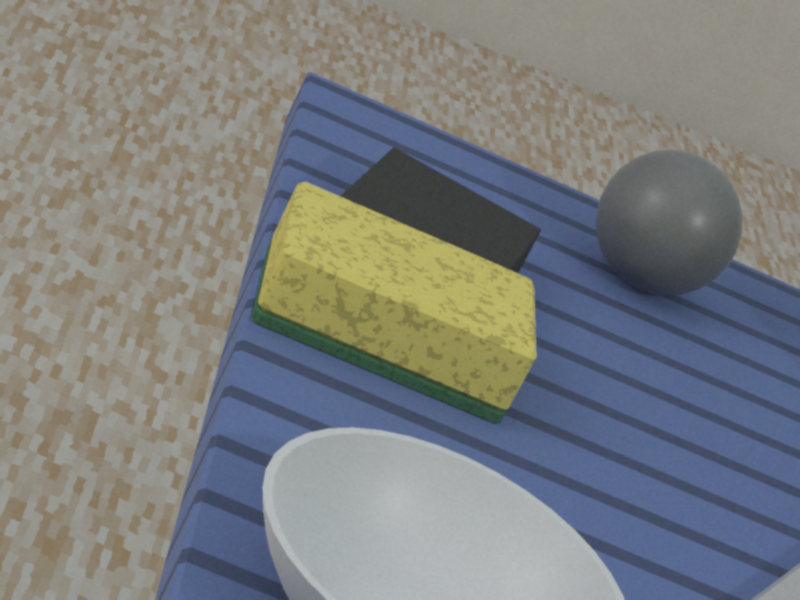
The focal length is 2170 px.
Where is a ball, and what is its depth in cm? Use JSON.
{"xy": [669, 222], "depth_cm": 95.9}
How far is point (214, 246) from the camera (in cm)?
241.8
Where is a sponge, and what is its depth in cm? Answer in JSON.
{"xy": [398, 303], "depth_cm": 80.3}
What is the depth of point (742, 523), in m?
0.845
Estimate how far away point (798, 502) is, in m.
0.882
